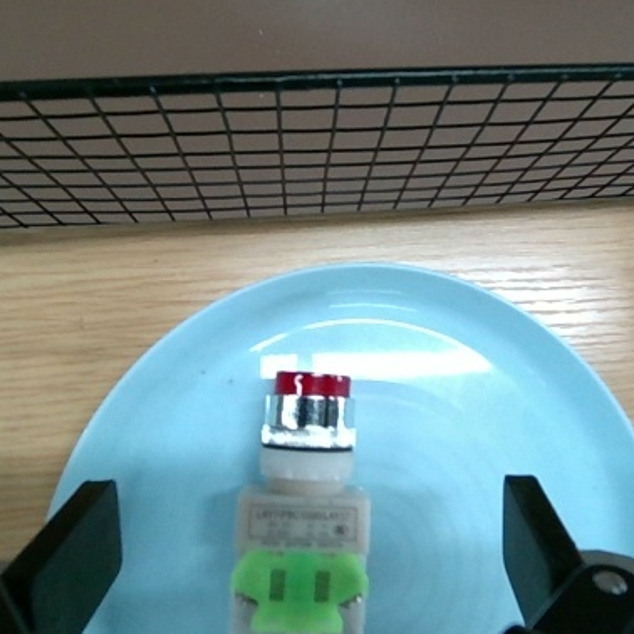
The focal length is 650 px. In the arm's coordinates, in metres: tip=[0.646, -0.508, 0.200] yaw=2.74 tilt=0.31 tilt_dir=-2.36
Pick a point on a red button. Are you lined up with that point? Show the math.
Red button: pixel (304, 485)
Where the gripper would land: (310, 479)
Gap right in the image ~ -0.001 m
Gap up in the image ~ -0.002 m
Image right, in the arm's axes = (cos(yaw), sin(yaw)) = (cos(2.74), sin(2.74)) = (-0.920, 0.391)
Image up, in the arm's axes = (-sin(yaw), cos(yaw)) = (-0.391, -0.920)
Move = gap right * image right + gap up * image up = -0.001 * (-0.920, 0.391) + (-0.002) * (-0.391, -0.920) = (0.002, 0.001) m
New position = tip + move = (0.646, -0.508) + (0.002, 0.001) = (0.648, -0.507) m
Length of the move = sqrt(0.002**2 + 0.001**2) = 0.002 m
Lined up (within 0.02 m)? 0.002 < 0.02, so yes
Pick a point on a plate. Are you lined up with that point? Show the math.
Plate: pixel (535, 391)
Where the gripper would land: (310, 479)
Gap right in the image ~ 0.076 m
Gap up in the image ~ 0.023 m
Image right, in the arm's axes = (cos(yaw), sin(yaw)) = (cos(2.74), sin(2.74)) = (-0.920, 0.391)
Image up, in the arm's axes = (-sin(yaw), cos(yaw)) = (-0.391, -0.920)
Move = gap right * image right + gap up * image up = 0.076 * (-0.920, 0.391) + 0.023 * (-0.391, -0.920) = (-0.079, 0.009) m
New position = tip + move = (0.646, -0.508) + (-0.079, 0.009) = (0.567, -0.499) m
Length of the move = sqrt((-0.079)**2 + 0.009**2) = 0.080 m
Lined up (within 0.02 m)? 0.080 >= 0.02, so no
